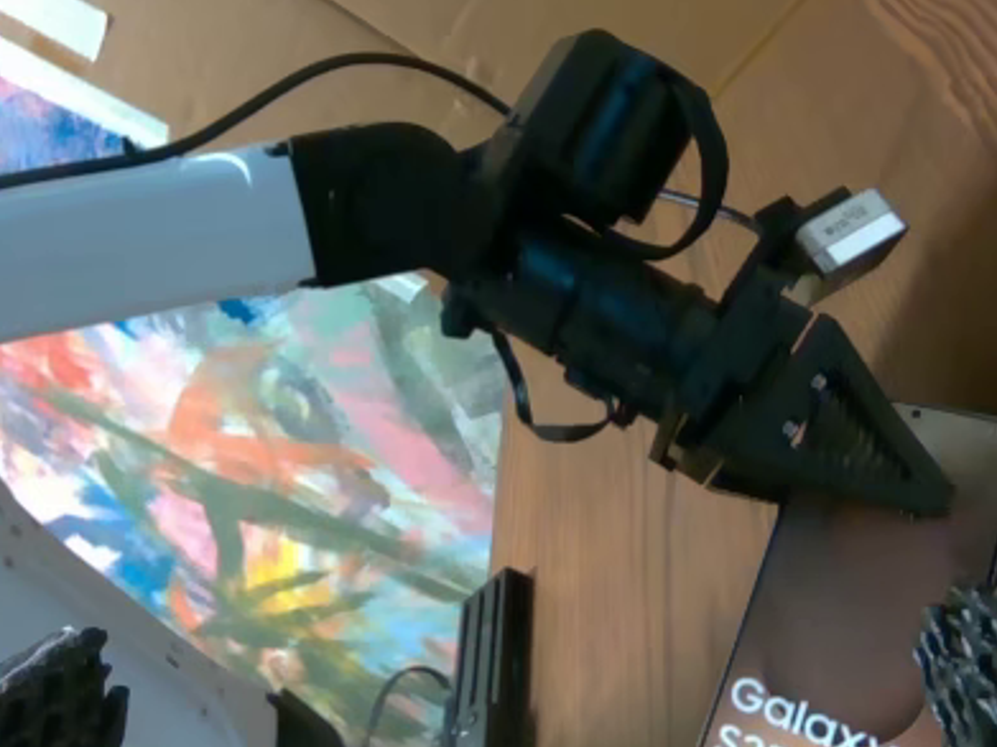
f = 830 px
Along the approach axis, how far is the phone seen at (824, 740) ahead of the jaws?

Estimated 13.6 cm.

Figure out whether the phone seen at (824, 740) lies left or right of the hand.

For the phone seen at (824, 740), it's right.

